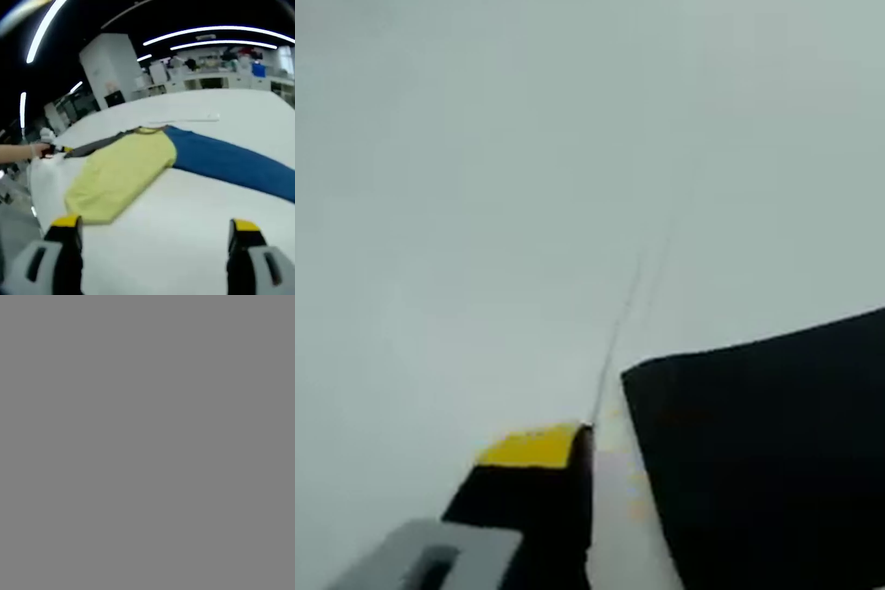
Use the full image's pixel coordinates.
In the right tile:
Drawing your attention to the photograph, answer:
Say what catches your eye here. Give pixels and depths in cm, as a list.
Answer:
- white table (454, 164): 24.8 cm

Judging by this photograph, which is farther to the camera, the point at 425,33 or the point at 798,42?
the point at 425,33

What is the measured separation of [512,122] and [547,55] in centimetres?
9.2

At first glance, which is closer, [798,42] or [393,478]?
[393,478]

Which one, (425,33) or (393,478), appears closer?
(393,478)

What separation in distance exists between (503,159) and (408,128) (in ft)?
0.320

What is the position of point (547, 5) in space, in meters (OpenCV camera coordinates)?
(-0.061, -0.277, 0.389)

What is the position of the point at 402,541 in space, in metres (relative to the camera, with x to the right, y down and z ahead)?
(-0.039, 0.046, 0.073)

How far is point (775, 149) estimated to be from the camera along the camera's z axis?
0.212 m

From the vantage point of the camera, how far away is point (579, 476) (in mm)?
102

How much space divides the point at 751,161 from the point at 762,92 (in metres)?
0.071

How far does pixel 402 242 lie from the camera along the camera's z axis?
0.717ft

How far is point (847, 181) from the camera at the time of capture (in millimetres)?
191

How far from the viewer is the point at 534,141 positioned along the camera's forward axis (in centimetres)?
24.6

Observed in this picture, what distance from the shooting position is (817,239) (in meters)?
0.175

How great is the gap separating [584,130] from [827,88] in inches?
6.20

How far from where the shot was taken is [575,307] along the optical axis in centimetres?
17.9

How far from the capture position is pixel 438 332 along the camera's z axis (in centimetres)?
18.4
